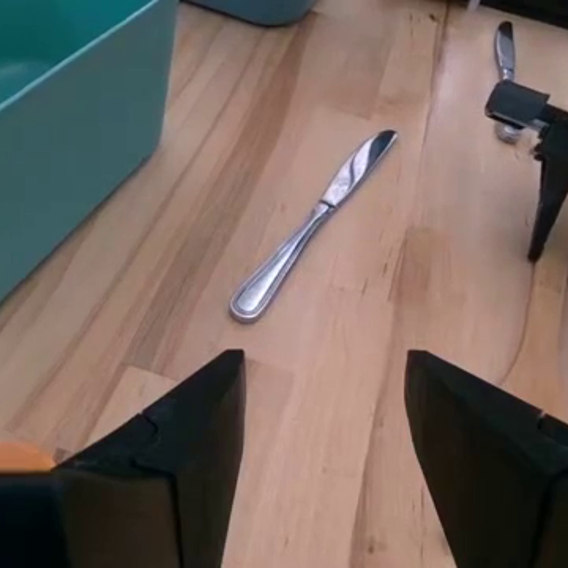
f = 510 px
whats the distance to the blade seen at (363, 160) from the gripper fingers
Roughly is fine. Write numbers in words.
twelve inches
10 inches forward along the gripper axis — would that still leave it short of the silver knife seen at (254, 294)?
no
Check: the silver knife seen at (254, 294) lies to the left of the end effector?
yes
